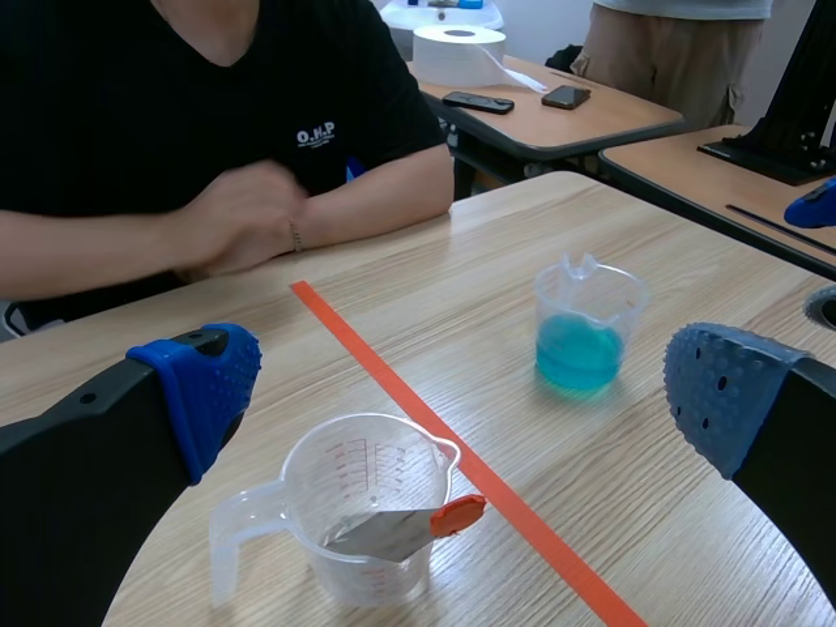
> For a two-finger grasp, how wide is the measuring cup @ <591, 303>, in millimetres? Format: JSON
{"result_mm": 84}
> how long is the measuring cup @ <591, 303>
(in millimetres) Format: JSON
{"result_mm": 117}
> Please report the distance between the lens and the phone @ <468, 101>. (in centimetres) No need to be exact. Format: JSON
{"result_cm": 113}
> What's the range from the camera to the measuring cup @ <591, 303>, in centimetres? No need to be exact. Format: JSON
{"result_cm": 48}
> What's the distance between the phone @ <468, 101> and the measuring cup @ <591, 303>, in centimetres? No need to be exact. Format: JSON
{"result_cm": 81}
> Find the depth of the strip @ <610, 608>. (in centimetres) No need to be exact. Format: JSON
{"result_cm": 31}
